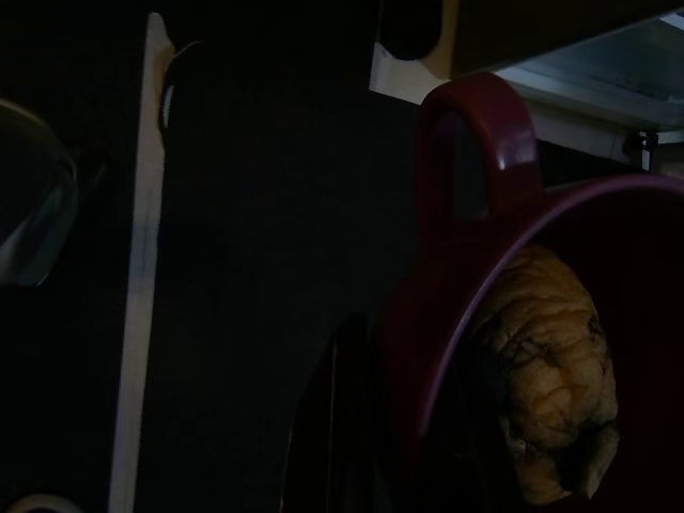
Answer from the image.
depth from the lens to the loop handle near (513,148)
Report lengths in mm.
about 81mm
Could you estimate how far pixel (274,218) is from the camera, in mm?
about 677mm
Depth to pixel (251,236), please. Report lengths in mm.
about 667mm
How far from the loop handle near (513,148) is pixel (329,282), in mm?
about 646mm
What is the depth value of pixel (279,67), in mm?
about 660mm
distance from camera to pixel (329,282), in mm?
about 721mm
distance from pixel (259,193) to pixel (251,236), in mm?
about 67mm
